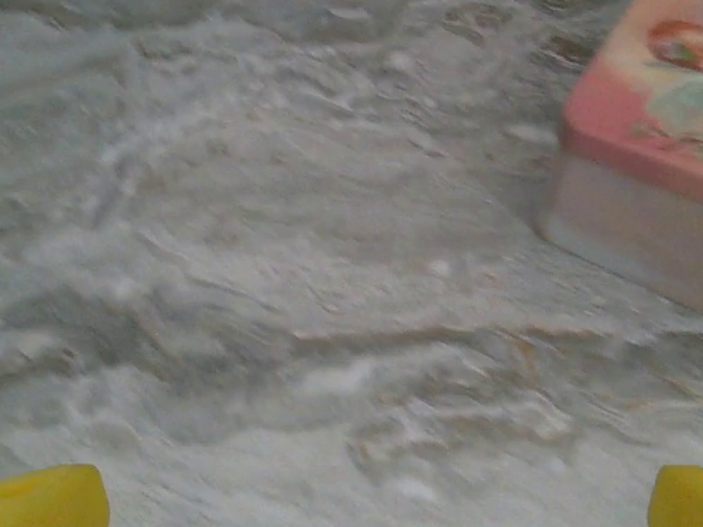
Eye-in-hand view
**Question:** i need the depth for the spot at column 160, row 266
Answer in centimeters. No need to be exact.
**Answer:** 32

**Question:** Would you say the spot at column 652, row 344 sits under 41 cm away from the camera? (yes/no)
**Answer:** Yes.

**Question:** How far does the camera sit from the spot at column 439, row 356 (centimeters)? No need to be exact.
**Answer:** 27

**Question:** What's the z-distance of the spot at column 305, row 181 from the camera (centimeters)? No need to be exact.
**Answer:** 34

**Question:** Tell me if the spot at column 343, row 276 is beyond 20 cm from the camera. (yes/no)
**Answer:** Yes.

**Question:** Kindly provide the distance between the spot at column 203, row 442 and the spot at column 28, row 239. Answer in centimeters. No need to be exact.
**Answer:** 18

